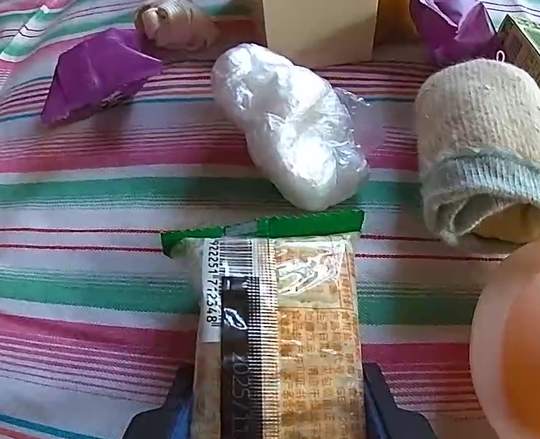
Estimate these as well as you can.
**Question:** Find which of the surface at 300,268 and the surface at 299,37 lies farther from the camera.
**Answer:** the surface at 299,37

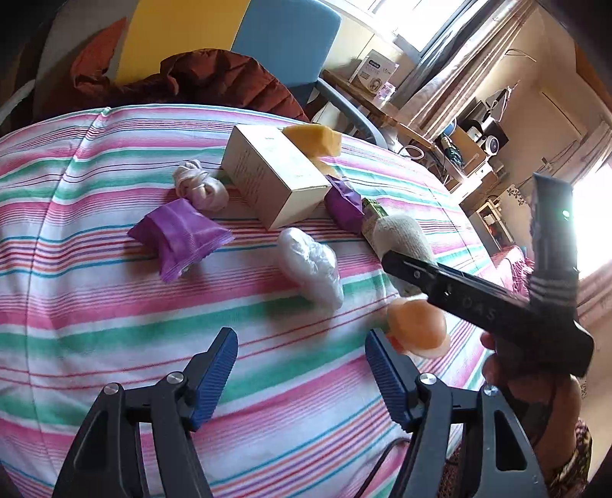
**Question:** Find which of the surface at 261,425 and the surface at 380,301 lies farther from the camera.
**Answer:** the surface at 380,301

